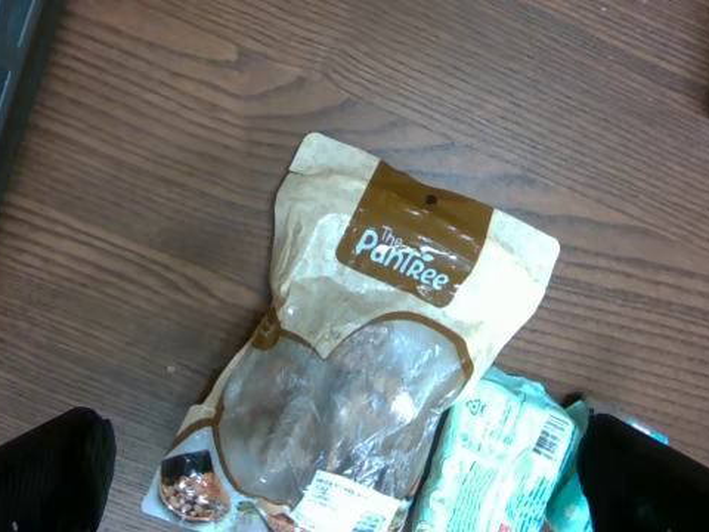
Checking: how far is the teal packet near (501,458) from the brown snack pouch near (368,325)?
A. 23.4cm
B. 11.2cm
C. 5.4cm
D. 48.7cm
B. 11.2cm
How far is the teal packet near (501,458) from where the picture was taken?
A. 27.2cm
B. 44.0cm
A. 27.2cm
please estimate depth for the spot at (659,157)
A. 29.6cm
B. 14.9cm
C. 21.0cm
A. 29.6cm
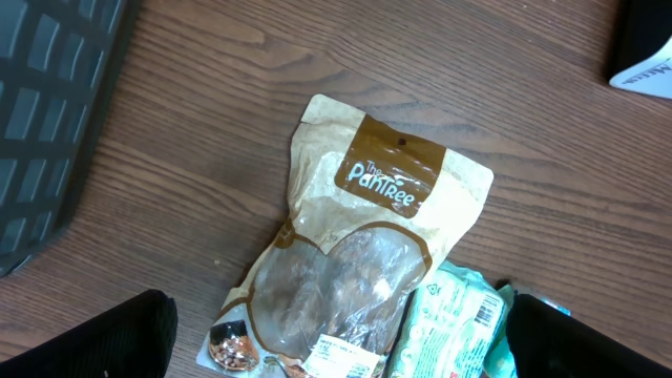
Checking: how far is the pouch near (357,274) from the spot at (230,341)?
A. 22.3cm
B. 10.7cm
B. 10.7cm
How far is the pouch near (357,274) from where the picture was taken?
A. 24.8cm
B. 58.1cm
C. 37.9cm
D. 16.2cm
A. 24.8cm
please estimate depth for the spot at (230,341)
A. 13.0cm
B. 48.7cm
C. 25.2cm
C. 25.2cm
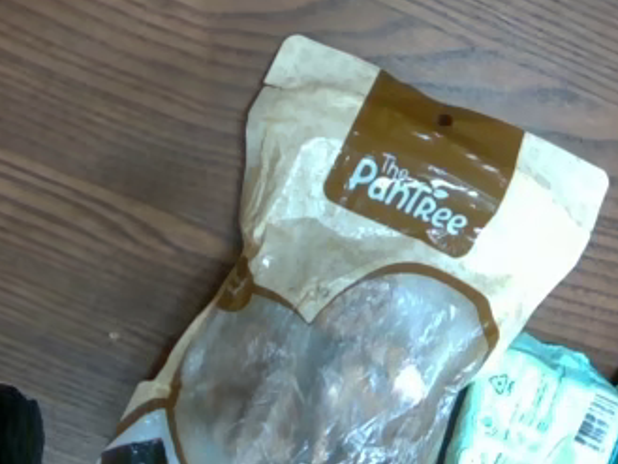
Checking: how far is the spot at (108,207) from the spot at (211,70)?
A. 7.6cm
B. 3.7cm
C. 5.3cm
A. 7.6cm
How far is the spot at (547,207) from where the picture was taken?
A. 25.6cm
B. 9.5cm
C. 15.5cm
A. 25.6cm
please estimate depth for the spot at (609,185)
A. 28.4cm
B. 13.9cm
A. 28.4cm
